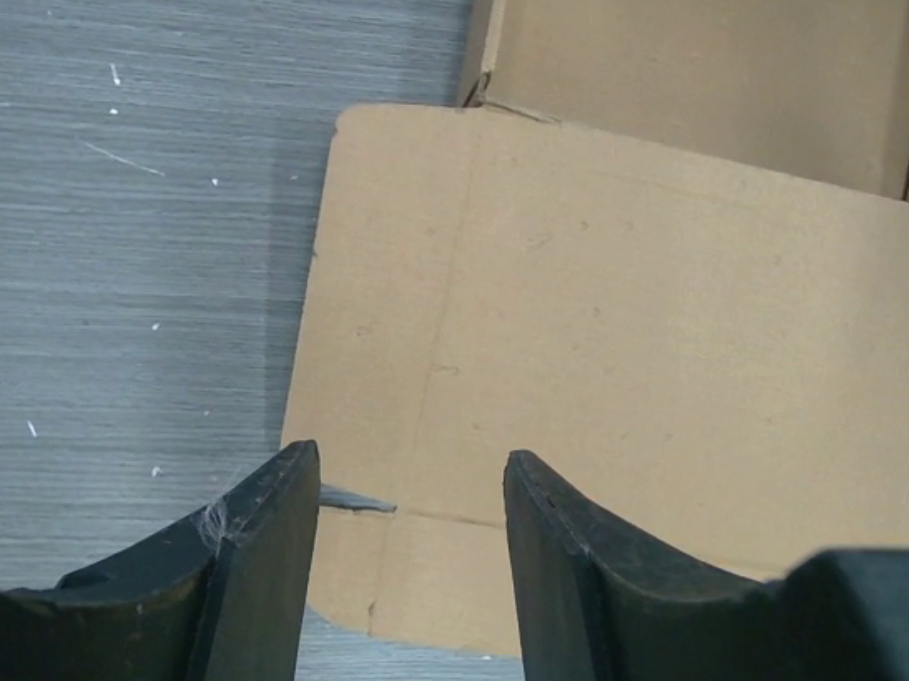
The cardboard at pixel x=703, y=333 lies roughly nineteen centimetres from the fingertips.
